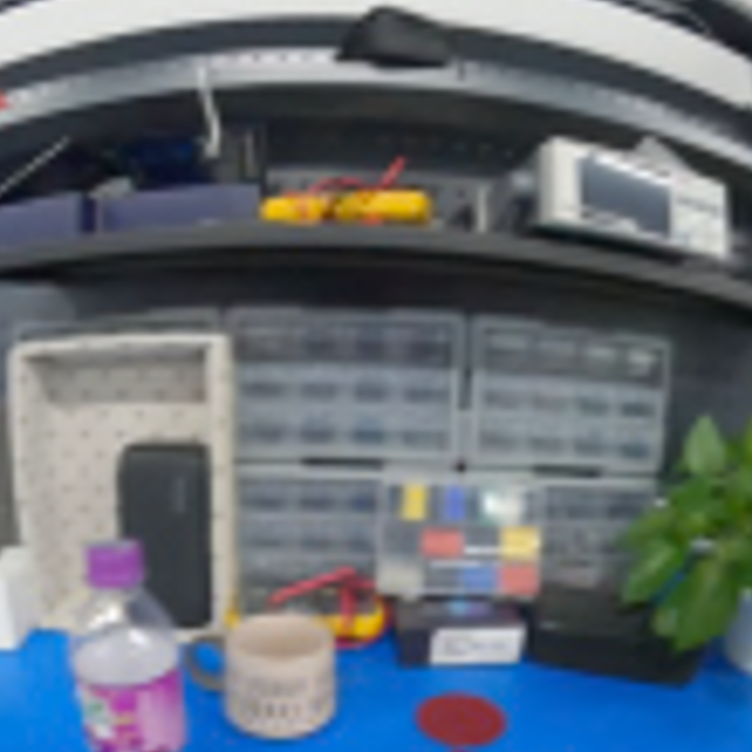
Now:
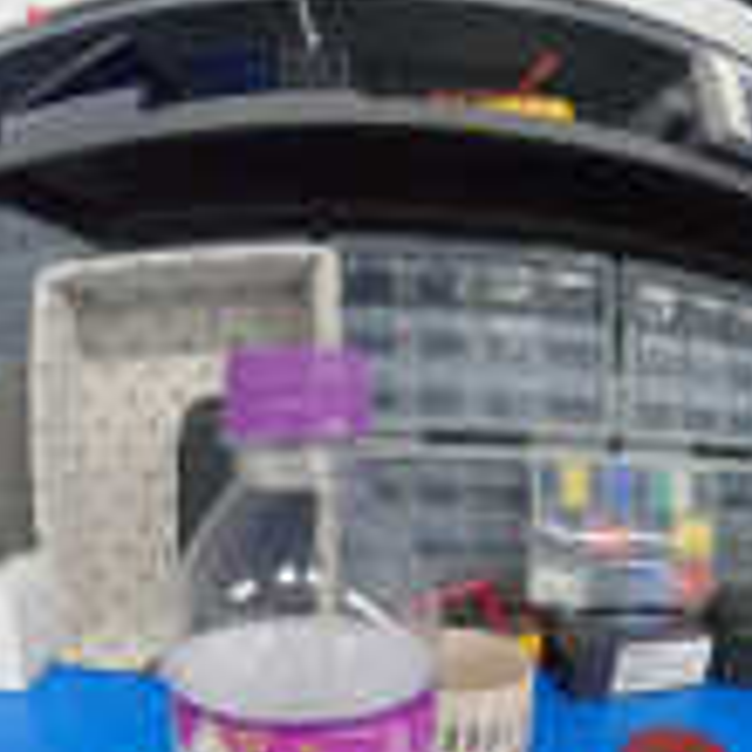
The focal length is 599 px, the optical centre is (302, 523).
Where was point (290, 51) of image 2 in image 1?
[206, 135]
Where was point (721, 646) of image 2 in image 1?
[532, 634]
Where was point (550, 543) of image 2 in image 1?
[391, 546]
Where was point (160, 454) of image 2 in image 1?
[108, 475]
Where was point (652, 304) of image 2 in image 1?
[500, 351]
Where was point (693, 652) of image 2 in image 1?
[504, 638]
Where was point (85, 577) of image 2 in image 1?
[56, 564]
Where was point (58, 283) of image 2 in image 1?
[26, 358]
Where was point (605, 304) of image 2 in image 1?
[454, 353]
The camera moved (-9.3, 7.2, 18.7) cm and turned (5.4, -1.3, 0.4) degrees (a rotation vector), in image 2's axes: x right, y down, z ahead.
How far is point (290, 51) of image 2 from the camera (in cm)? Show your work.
Same point in image 1: (206, 135)
Lens distortion: too large to triangulate
Depth by eye ≈ 47.0 cm
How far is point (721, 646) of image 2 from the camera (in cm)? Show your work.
Same point in image 1: (532, 634)
Lens distortion: too large to triangulate
Depth by eye ≈ 41.4 cm
